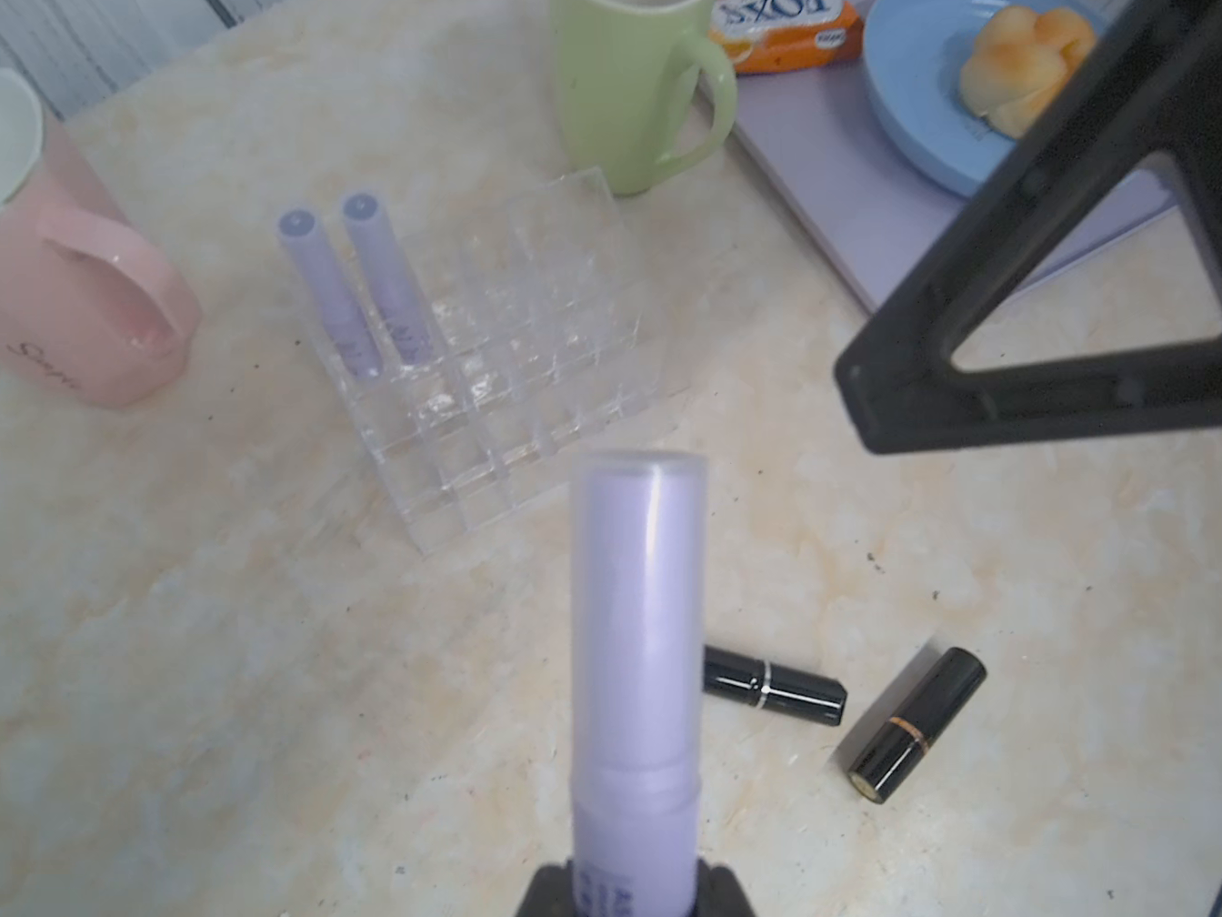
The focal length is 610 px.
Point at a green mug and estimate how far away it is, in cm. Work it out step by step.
Pixel: (632, 72)
Edge pixels: (555, 79), (732, 66)
Apparent size = √((732 - 555)² + (79 - 66)²) = 177 px
Physical size ≈ 8.5 cm
Distance = focal length × physical size / apparent size = 610 × 8.5 / 177 = 29.3 cm
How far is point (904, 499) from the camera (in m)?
0.318
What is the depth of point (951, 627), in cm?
29.9
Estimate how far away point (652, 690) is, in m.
0.070
